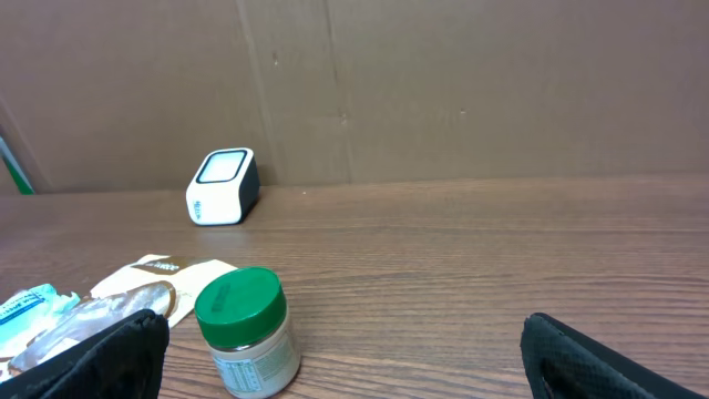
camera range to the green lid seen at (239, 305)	26.3 cm.
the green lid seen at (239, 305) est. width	6.2 cm.
